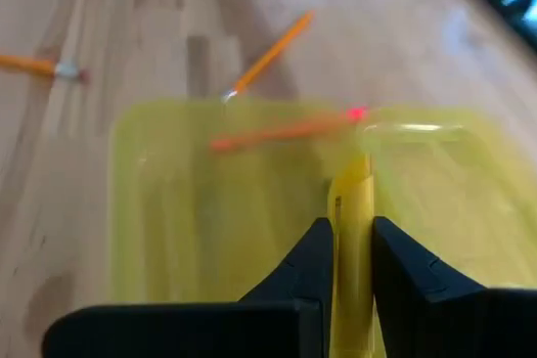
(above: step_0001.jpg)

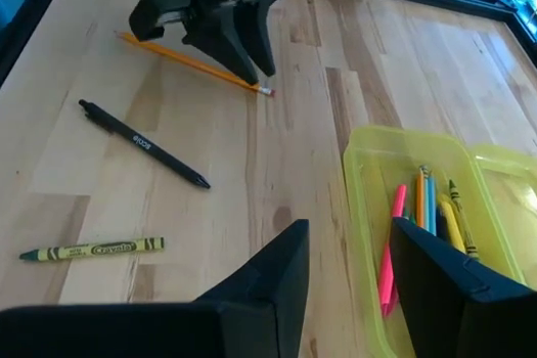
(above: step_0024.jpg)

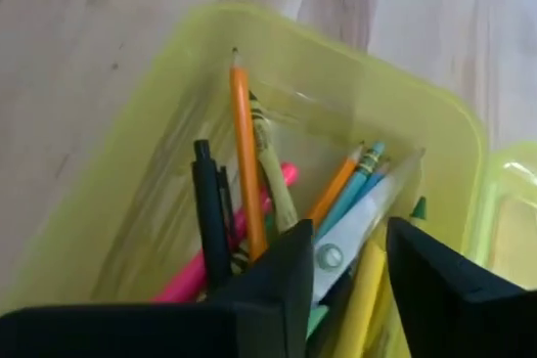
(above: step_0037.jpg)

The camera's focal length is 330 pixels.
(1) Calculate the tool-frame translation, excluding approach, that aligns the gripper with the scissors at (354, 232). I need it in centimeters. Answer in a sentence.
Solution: The lateral and vertical move bringing the gripper in line with the scissors at (354, 232) is 0.5 centimetres to the right and 1.7 centimetres down.
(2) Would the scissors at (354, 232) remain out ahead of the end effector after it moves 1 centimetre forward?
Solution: Yes.
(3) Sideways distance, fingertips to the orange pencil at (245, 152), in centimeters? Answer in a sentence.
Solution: I need to move sideways to line up with the orange pencil at (245, 152), and the move is 3.9 centimetres to the left.
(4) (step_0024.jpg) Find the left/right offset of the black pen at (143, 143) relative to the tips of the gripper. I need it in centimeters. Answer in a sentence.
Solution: I need to move sideways to line up with the black pen at (143, 143), and the move is 16.7 centimetres to the left.
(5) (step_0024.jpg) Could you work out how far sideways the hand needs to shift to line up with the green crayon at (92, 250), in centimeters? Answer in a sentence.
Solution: In the left-right direction, the green crayon at (92, 250) is displaced from the claw by 17.5 centimetres to the left.
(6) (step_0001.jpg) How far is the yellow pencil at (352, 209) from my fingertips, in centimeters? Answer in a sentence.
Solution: The gap between the jaw tips and the yellow pencil at (352, 209) is about 1.3 centimetres.
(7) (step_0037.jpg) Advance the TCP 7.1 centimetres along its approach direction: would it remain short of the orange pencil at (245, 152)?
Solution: No.
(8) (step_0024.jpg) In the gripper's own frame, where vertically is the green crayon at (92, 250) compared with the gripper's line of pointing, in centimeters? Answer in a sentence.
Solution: Looking through the wrist camera, the vertical separation between the gripper's forward line and the green crayon at (92, 250) is 8.0 centimetres down.
